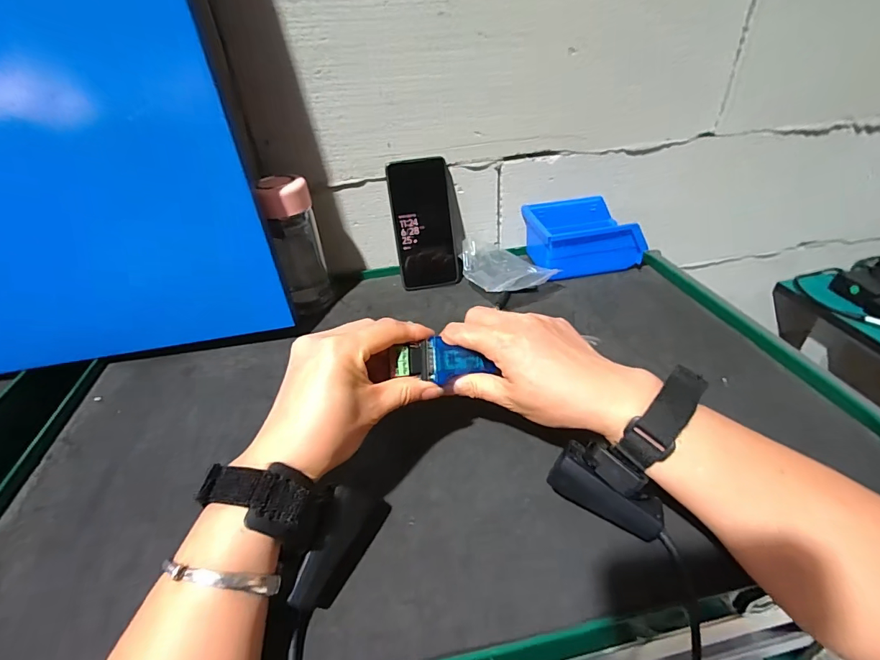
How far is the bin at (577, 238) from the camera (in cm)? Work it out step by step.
Endpoints: (526, 246), (641, 230)
Actual size ≈ 15.7 cm
Size in pixels = √((641 - 526)² + (246 - 230)²) = 116 px
Focal length ≈ 420 px
Distance from the camera = focal length · actual size / size in pixels = 420 · 15.7 / 116 = 56.8 cm
